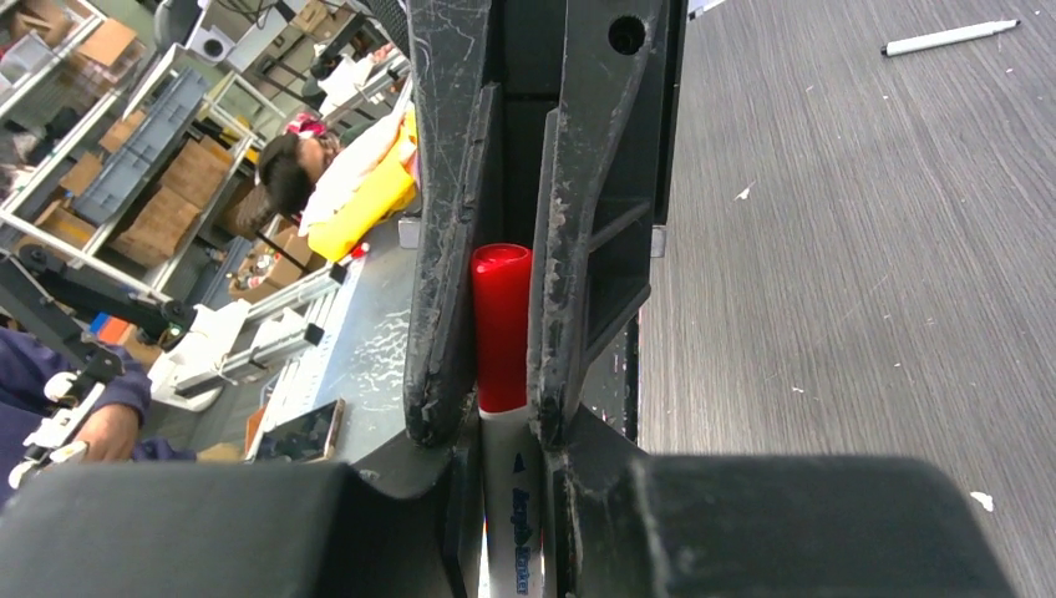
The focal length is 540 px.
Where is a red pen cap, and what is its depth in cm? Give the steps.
Location: (499, 262)
Edges: (501, 244), (501, 411)
Apparent span = 411 − 244 = 167 px
Real span ≈ 3.3 cm
Depth = focal length × real span / apparent span = 540 × 3.3 / 167 = 10.7 cm
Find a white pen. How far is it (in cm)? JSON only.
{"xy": [984, 30], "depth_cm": 40.4}
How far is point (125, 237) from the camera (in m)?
3.51
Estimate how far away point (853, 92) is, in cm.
45.0
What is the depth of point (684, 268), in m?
0.46
